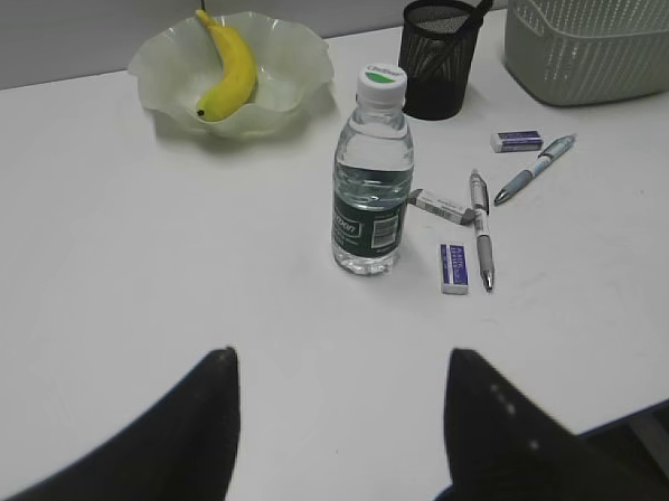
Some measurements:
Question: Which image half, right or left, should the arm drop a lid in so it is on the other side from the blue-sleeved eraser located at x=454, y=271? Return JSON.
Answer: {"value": "left"}

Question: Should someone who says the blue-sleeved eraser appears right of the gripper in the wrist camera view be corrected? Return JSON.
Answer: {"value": "no"}

